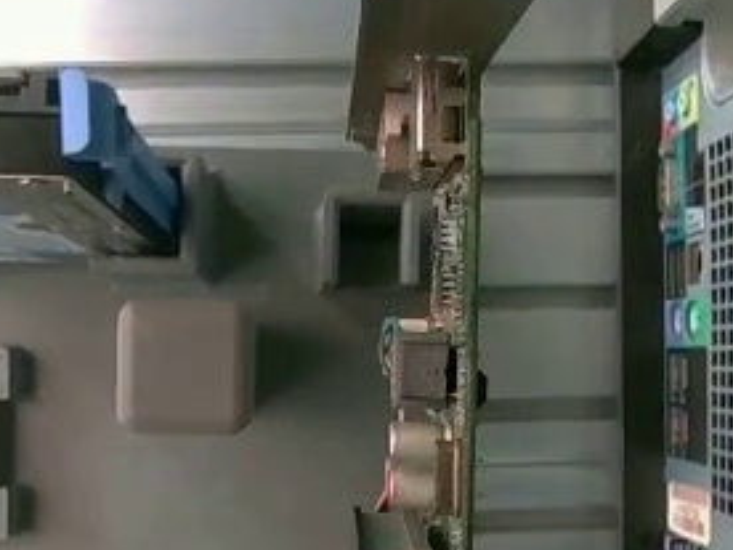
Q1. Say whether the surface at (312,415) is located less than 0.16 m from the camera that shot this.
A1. No

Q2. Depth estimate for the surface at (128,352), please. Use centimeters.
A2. About 22.9 cm

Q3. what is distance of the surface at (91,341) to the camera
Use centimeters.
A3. About 36.5 cm

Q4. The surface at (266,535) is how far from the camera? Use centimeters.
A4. About 36.5 cm

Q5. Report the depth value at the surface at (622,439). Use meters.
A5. About 0.374 m

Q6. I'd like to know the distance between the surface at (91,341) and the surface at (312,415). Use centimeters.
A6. About 8.1 cm

